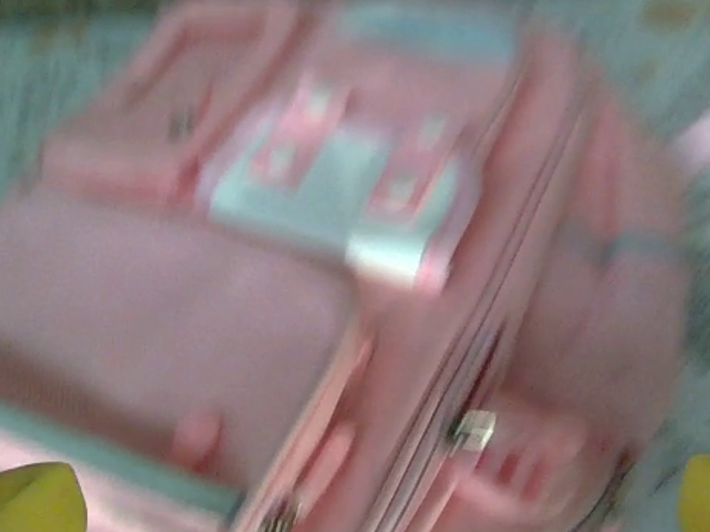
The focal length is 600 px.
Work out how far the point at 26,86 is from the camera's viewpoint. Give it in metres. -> About 0.605 m
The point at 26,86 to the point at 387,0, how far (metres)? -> About 0.443 m
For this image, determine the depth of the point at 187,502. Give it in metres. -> About 0.175 m
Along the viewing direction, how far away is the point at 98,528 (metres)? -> About 0.182 m
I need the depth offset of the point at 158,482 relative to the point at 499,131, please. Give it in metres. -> About -0.093 m
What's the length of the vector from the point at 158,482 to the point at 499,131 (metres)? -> About 0.199 m
